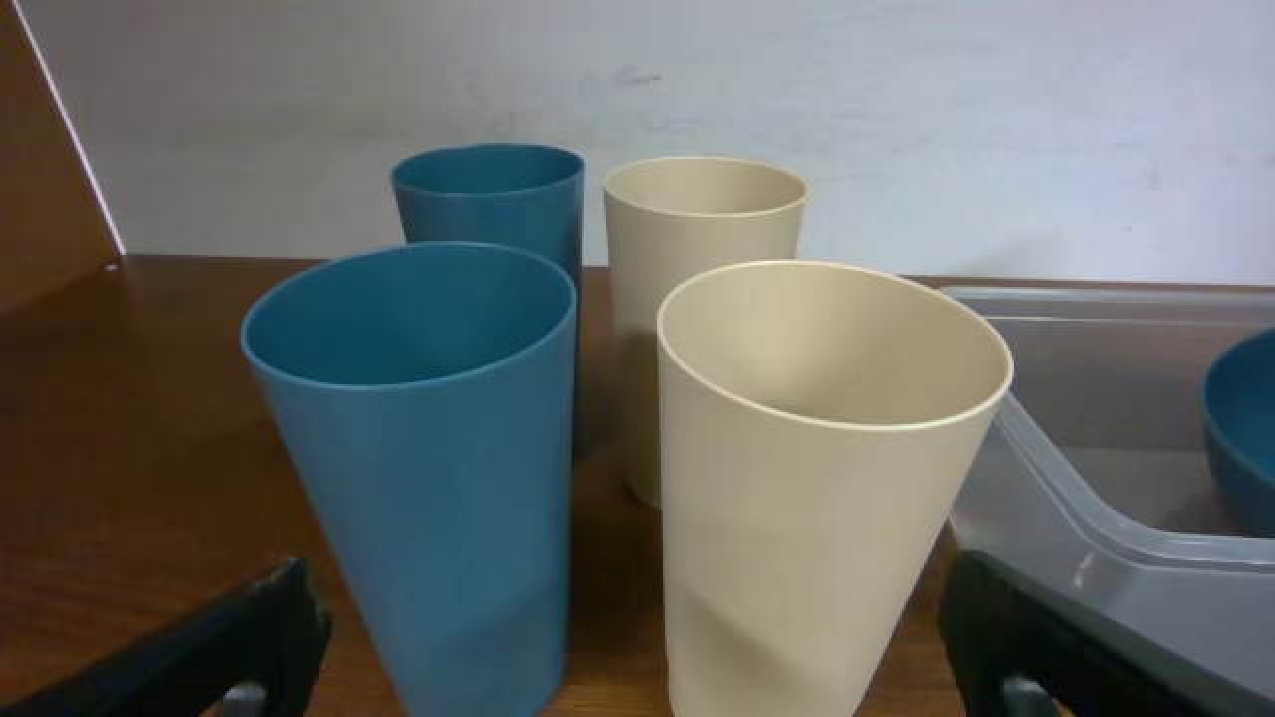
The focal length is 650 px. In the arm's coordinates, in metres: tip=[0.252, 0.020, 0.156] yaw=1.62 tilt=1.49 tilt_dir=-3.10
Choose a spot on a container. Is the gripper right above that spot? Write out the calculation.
Container: pixel (1090, 504)
Going straight down, the gripper lands: below the image
Error right in the image: about 0.156 m
Error up in the image: about 0.098 m
Image right, in the arm's axes = (cos(yaw), sin(yaw)) = (cos(1.62), sin(1.62)) = (-0.049, 0.999)
Image up, in the arm's axes = (-sin(yaw), cos(yaw)) = (-0.999, -0.049)
Move = error right * image right + error up * image up = 0.156 * (-0.049, 0.999) + 0.098 * (-0.999, -0.049) = (-0.106, 0.151) m
Target = tip + move = (0.252, 0.020) + (-0.106, 0.151) = (0.146, 0.171) m
Length of the move = sqrt((-0.106)^2 + 0.151^2) = 0.184 m
Lined up (within 0.02 m)? 0.184 >= 0.02, so no
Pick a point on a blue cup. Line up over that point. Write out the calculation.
Blue cup: pixel (409, 339)
Going straight down, the gripper lands: below the image
Error right in the image: about -0.080 m
Error up in the image: about 0.137 m
Image right, in the arm's axes = (cos(yaw), sin(yaw)) = (cos(1.62), sin(1.62)) = (-0.049, 0.999)
Image up, in the arm's axes = (-sin(yaw), cos(yaw)) = (-0.999, -0.049)
Move = error right * image right + error up * image up = -0.080 * (-0.049, 0.999) + 0.137 * (-0.999, -0.049) = (-0.133, -0.087) m
Target = tip + move = (0.252, 0.020) + (-0.133, -0.087) = (0.119, -0.067) m
Length of the move = sqrt((-0.133)^2 + (-0.087)^2) = 0.159 m
Already lined up (within 0.02 m)? 0.159 >= 0.02, so no
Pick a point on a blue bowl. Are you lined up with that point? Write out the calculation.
Blue bowl: pixel (1242, 375)
Going straight down, the gripper lands: below the image
Error right in the image: about 0.297 m
Error up in the image: about 0.202 m
Image right, in the arm's axes = (cos(yaw), sin(yaw)) = (cos(1.62), sin(1.62)) = (-0.049, 0.999)
Image up, in the arm's axes = (-sin(yaw), cos(yaw)) = (-0.999, -0.049)
Move = error right * image right + error up * image up = 0.297 * (-0.049, 0.999) + 0.202 * (-0.999, -0.049) = (-0.216, 0.287) m
Target = tip + move = (0.252, 0.020) + (-0.216, 0.287) = (0.036, 0.307) m
Length of the move = sqrt((-0.216)^2 + 0.287^2) = 0.359 m
Lined up (within 0.02 m)? 0.359 >= 0.02, so no
